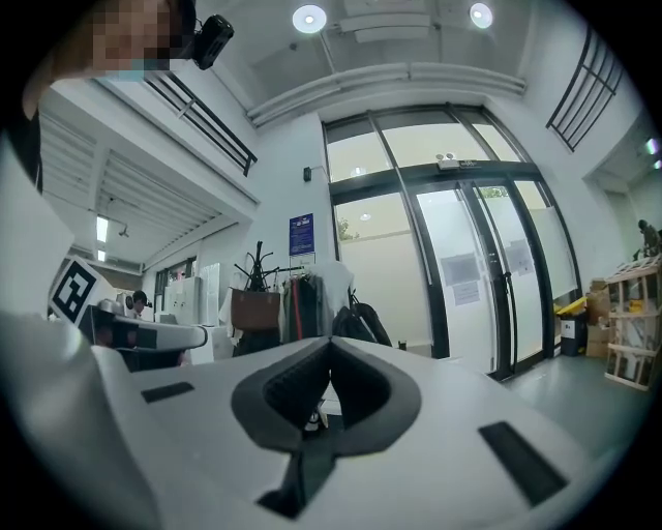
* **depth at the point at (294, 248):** 5.3 ft
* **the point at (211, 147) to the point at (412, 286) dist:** 8.7 ft
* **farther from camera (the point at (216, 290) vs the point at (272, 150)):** the point at (272, 150)
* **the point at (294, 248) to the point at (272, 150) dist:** 6.4 ft
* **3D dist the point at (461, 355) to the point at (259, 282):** 6.8 ft
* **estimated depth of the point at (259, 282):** 3.8 ft
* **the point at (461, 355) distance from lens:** 3.8 ft
